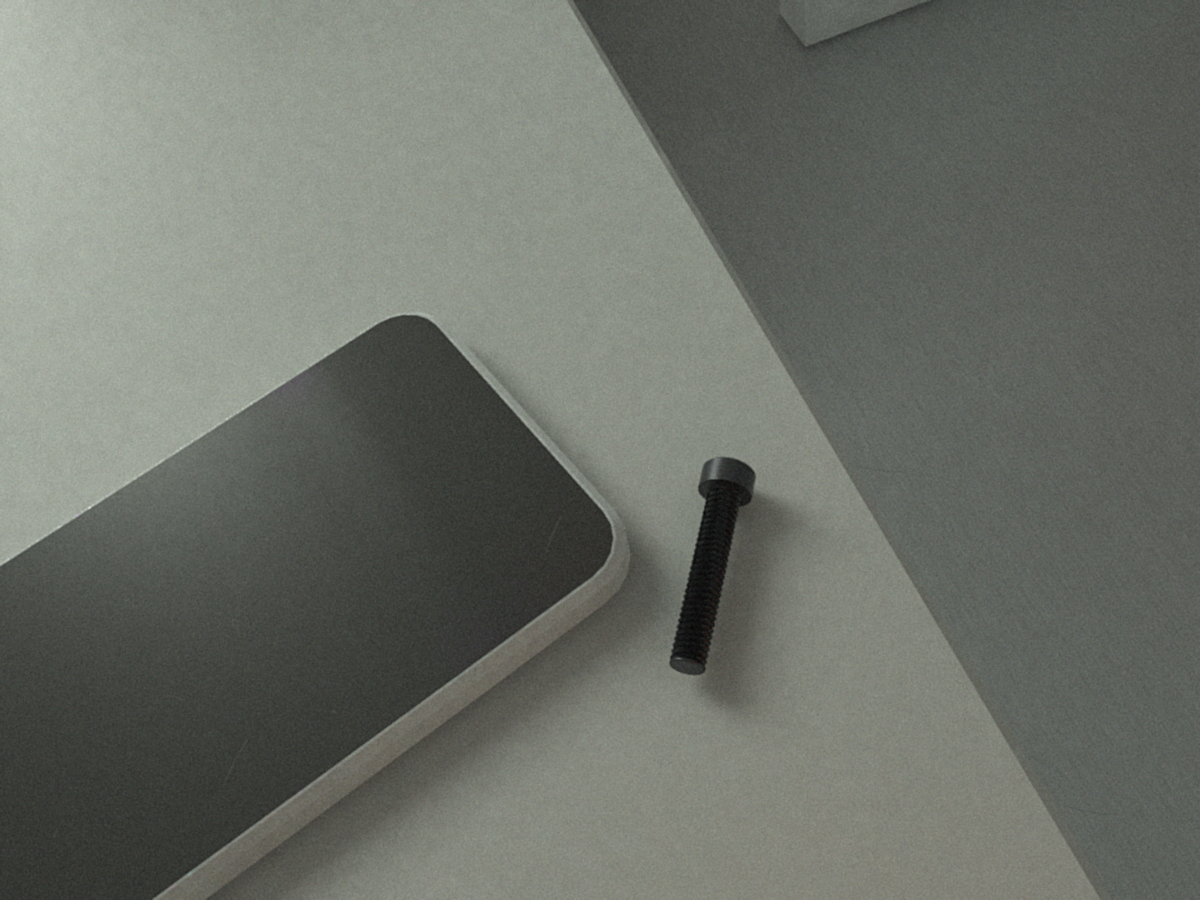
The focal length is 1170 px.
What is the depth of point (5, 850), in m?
0.181
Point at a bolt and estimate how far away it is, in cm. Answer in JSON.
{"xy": [710, 559], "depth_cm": 19.0}
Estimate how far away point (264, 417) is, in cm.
22.0
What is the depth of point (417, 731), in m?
0.184
